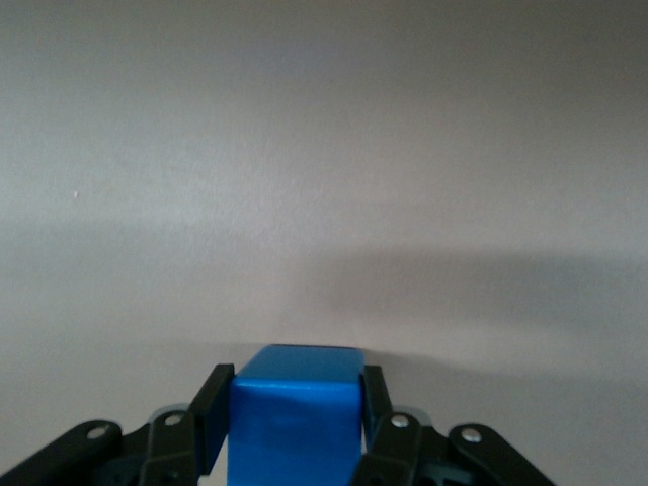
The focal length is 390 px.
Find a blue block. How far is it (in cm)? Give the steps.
Location: (296, 397)
Edges: (229, 415), (360, 418)
Apparent size = √((360 − 229)² + (418 − 415)²) = 131 px
True size ≈ 4.6 cm
Distance from the camera = focal length × true size ÷ apparent size = 390 × 4.6 ÷ 131 = 13.7 cm
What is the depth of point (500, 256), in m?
0.18
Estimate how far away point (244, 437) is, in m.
0.14
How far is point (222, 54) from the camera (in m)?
0.19
